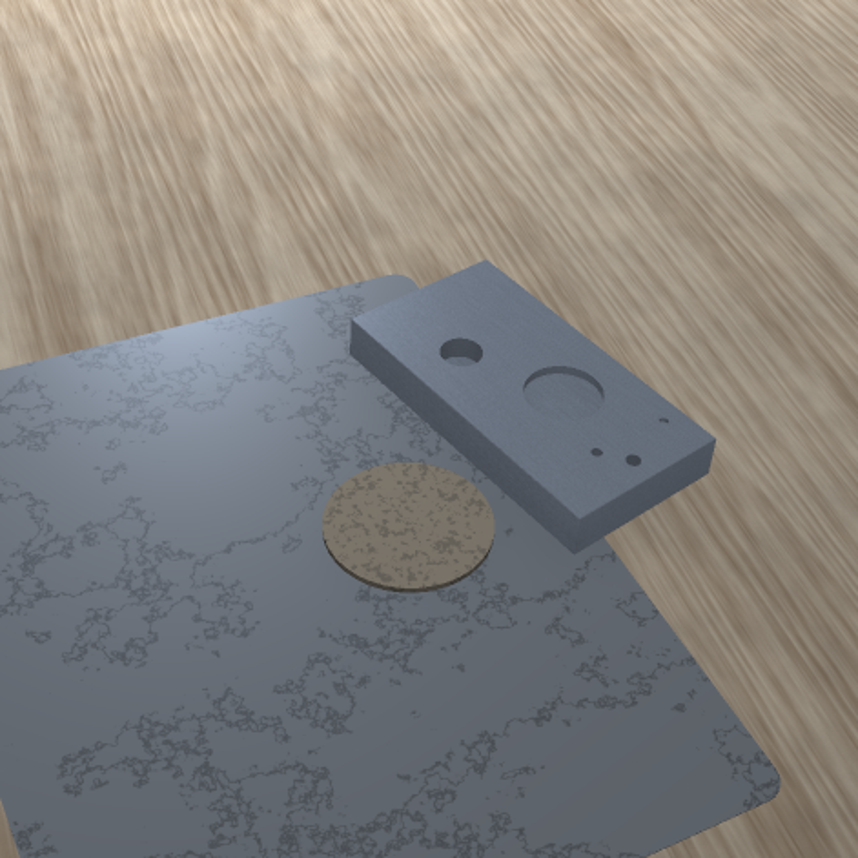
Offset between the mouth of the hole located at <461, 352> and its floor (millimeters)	15 mm
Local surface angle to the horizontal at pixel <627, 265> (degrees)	0°
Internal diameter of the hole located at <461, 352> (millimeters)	27 mm
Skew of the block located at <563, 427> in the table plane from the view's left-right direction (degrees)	52°
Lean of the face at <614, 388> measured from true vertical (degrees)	89°
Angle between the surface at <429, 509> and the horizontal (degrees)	0°
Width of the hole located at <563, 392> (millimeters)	51 mm
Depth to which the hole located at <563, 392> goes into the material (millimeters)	6 mm
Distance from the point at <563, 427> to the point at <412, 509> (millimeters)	104 mm
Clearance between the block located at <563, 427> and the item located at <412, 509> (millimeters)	14 mm
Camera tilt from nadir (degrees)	47°
